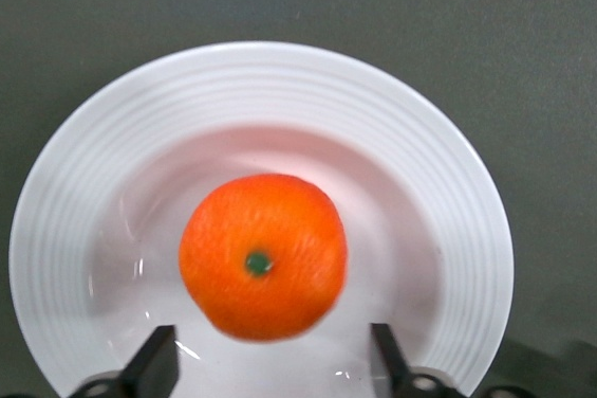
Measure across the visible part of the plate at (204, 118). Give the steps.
True span ≈ 21.1 cm
Edge pixels: (10, 246), (510, 246)
Span in the image = 510 - 10 = 500 px
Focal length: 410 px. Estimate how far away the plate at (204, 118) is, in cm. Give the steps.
Distance from the camera = focal length × true span / span in the image = 410 × 21.1 / 500 = 17.3 cm
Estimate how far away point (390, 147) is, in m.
0.162
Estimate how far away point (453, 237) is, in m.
0.173
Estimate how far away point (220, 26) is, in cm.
17.6
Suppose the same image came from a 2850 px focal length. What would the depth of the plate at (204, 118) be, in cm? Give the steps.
Distance from the camera = focal length × true span / span in the image = 2850 × 21.1 / 500 = 120.3 cm
